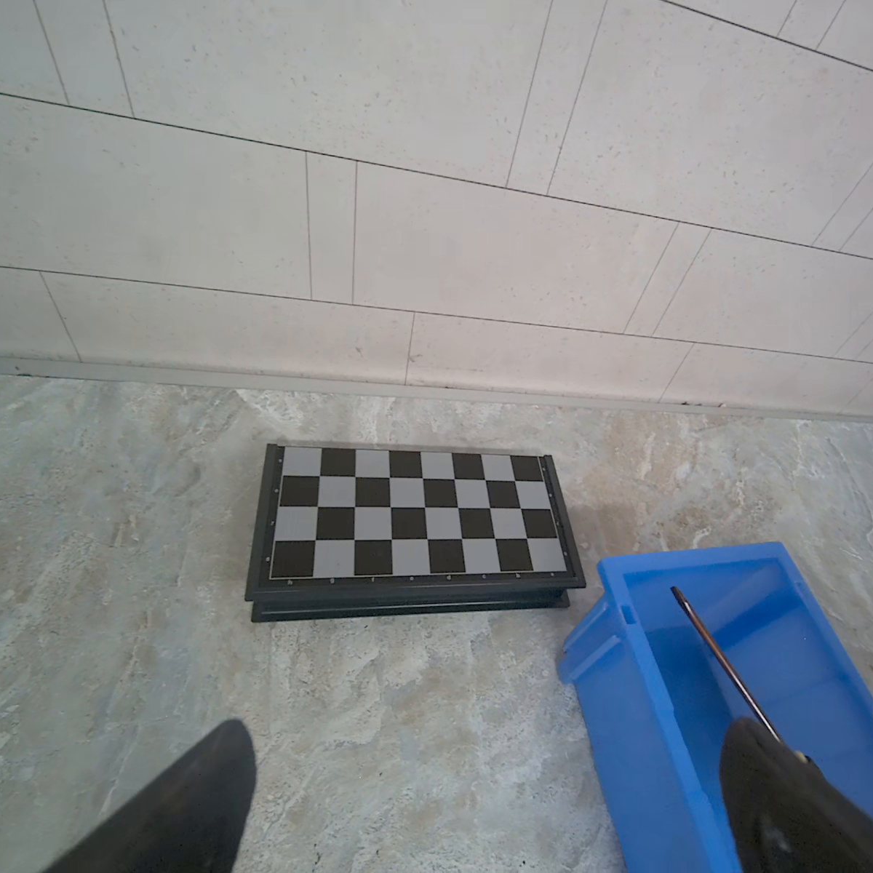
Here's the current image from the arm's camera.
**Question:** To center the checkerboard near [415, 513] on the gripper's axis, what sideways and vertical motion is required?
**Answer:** 6.1 centimeters to the left / 12.6 centimeters down

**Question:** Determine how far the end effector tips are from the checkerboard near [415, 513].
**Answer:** Approximately 29.2 centimeters

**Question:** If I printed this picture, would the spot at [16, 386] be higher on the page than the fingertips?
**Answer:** Yes

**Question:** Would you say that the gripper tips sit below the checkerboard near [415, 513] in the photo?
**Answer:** Yes

